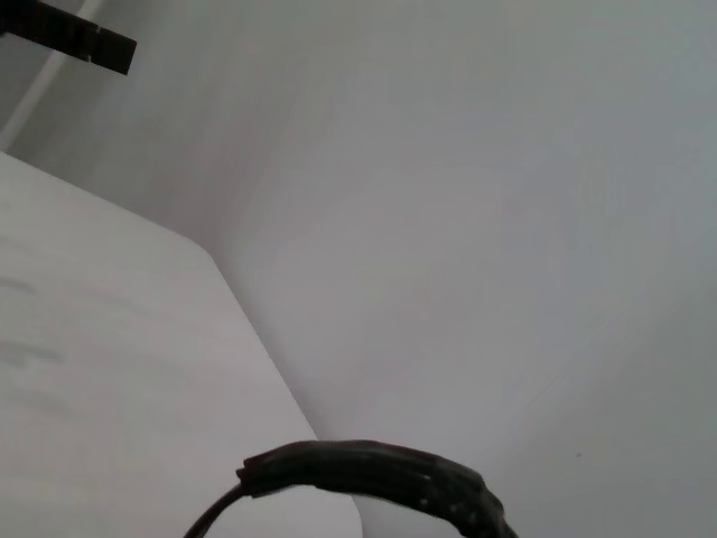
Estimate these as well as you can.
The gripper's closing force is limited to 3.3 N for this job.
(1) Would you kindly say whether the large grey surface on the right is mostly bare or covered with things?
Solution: Mostly bare
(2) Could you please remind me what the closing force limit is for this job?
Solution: The closing force limit for this job is 3.3 N.
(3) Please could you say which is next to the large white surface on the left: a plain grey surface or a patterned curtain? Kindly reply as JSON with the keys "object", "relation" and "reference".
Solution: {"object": "plain grey surface", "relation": "next to", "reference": "large white surface"}
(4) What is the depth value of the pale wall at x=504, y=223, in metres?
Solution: It's roughly 0.529 metres from the lens.
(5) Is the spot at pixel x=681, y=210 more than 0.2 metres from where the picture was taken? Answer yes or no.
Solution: yes
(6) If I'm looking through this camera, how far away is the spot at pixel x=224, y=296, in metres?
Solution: I'd estimate 0.667 metres.
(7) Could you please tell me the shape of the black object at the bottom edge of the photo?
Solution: Curved, like an arch
